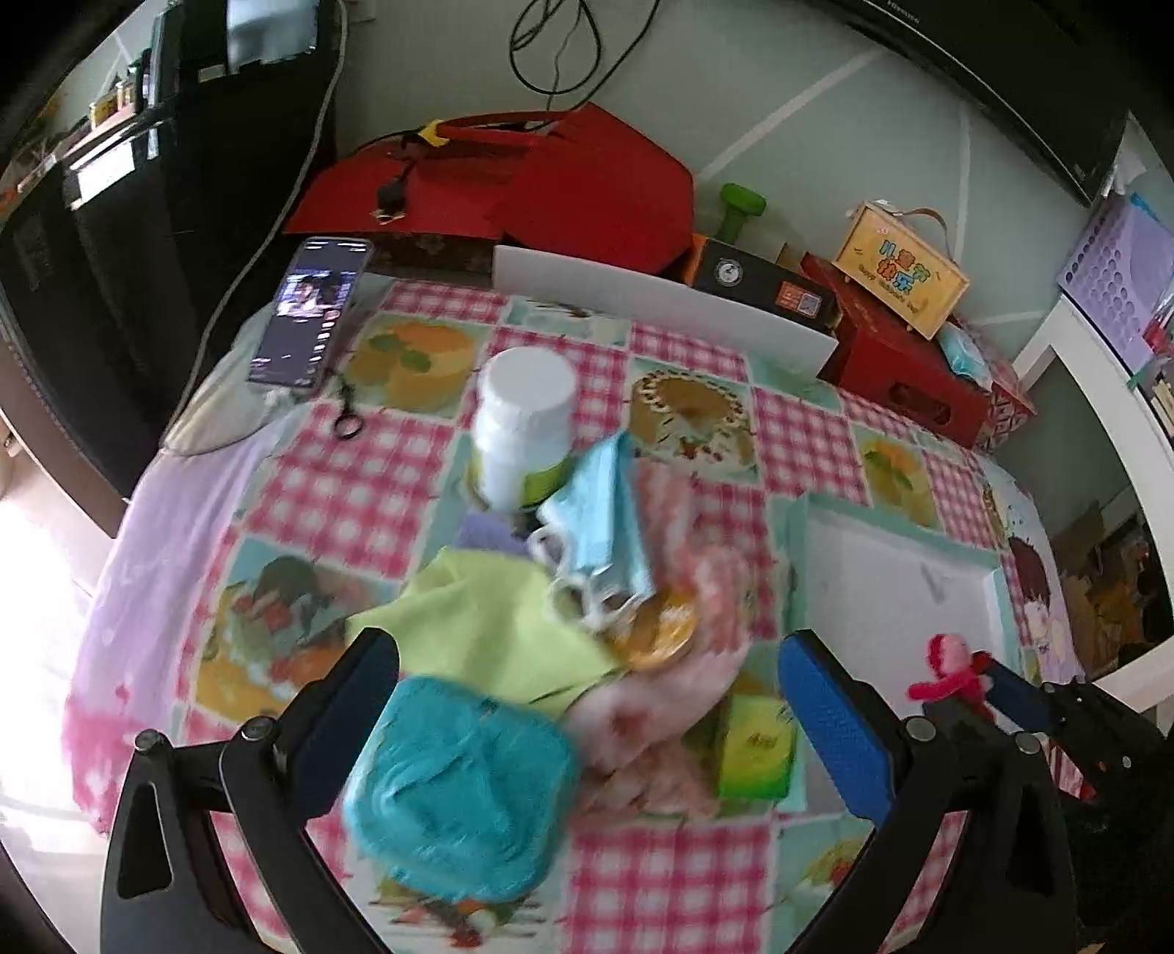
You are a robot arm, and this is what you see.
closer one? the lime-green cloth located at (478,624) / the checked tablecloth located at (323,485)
lime-green cloth
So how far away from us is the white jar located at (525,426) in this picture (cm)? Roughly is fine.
22
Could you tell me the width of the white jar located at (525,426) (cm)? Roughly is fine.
6
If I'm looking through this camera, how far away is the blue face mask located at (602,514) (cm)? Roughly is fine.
22
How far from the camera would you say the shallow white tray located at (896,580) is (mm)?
317
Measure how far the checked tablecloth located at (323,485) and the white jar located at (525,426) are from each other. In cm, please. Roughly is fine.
16
